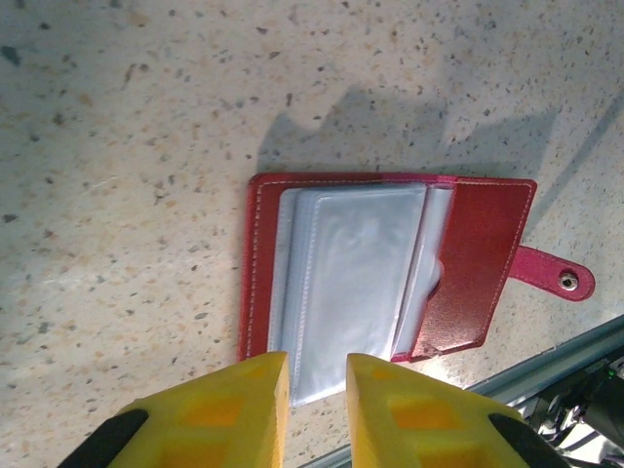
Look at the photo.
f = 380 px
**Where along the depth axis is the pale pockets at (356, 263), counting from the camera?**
about 15.0 centimeters

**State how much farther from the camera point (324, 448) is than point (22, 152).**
about 11.5 centimeters

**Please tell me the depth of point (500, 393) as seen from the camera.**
about 31.6 centimeters

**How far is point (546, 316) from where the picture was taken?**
about 30.1 centimeters

